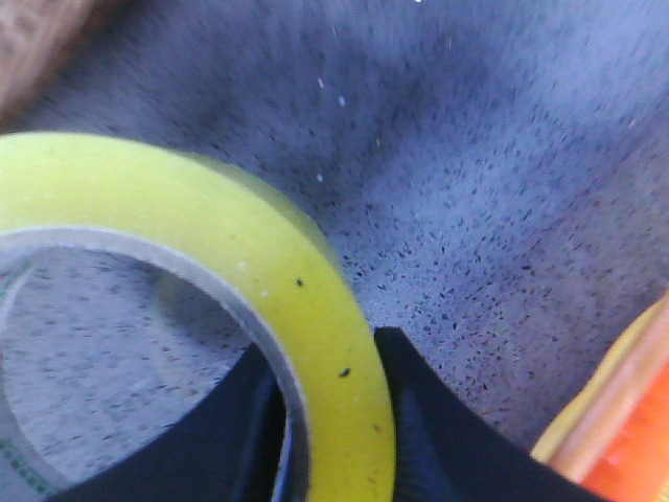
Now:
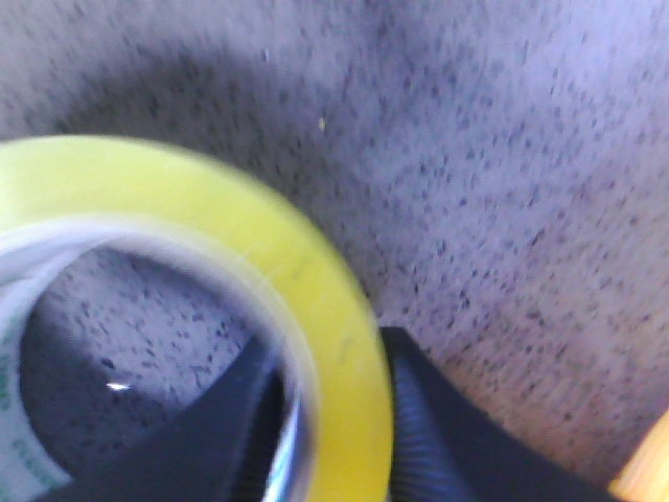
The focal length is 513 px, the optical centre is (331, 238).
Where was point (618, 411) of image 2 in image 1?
[592, 339]
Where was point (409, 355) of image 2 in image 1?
on the gripper
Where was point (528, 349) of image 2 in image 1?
[523, 293]
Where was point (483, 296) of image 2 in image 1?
[490, 255]
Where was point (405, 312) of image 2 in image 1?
[435, 265]
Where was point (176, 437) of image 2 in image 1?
on the gripper
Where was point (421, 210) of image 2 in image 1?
[445, 196]
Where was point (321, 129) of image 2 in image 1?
[377, 143]
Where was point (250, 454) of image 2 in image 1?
on the gripper
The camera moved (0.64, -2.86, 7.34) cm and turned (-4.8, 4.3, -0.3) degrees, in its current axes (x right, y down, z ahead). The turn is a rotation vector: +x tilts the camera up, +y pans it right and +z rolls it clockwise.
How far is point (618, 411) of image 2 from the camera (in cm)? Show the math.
Match in image 1: (592, 339)
Lens distortion: small
Without the rotation = (592, 339) rotated by (4.8, -4.3, 0.3) degrees = (542, 294)
Shift in y = 294 - 411 = -117 px
Pixels from centre = 294 - 238 = 56 px
Depth = (focal length × move down - pixels from centre × move ahead) / shift = (513 × (-2.86) - 56 × 7.34) / (-117) = (-1467.18 - 411.04) / (-117) = -1878.22 / (-117) = 16.1 cm
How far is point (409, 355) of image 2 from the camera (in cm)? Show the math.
Match in image 1: it moves with the camera, so can't triangulate
Depth by eye ≈ 9.8 cm
